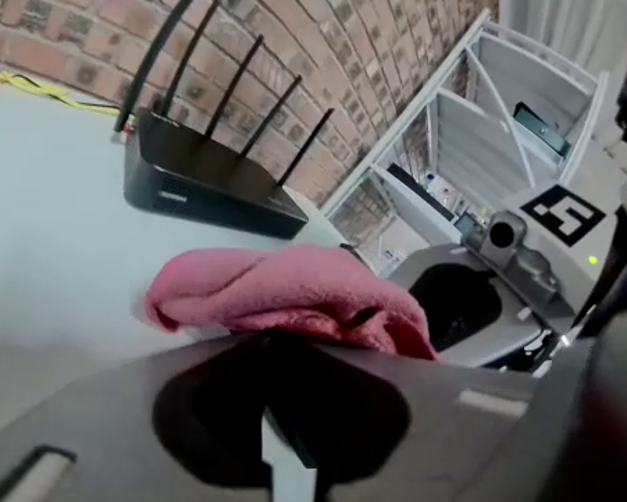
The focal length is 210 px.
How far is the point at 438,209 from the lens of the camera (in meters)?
0.71

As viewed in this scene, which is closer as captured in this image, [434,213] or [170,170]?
[170,170]

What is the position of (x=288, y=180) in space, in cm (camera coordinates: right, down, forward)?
(-7.7, -23.1, 65.3)

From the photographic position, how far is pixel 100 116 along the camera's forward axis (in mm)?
162

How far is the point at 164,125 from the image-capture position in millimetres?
184

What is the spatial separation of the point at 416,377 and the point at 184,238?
182 mm

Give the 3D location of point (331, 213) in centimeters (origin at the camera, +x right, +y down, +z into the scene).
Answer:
(7.6, -15.4, 86.2)

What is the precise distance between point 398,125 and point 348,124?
0.778 feet

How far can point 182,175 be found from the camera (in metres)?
0.14

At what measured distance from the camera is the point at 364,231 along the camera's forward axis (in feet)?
5.16

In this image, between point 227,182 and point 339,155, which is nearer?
point 227,182

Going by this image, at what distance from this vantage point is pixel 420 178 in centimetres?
150.8

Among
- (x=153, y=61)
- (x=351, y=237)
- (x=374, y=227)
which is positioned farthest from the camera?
(x=374, y=227)

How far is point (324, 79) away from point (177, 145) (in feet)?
1.52

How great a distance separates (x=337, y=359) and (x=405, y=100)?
970 millimetres

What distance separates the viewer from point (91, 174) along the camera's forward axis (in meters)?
0.11

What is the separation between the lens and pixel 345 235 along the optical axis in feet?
4.51

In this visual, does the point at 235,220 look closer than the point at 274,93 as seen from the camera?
Yes

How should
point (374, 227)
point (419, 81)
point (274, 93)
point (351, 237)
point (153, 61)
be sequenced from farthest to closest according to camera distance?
1. point (374, 227)
2. point (351, 237)
3. point (419, 81)
4. point (274, 93)
5. point (153, 61)

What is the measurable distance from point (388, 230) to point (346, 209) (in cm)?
82.9

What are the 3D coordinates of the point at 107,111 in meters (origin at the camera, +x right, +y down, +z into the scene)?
(-0.292, -0.202, 0.174)

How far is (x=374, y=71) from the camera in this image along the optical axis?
20.31 inches

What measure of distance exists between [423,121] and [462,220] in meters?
0.60
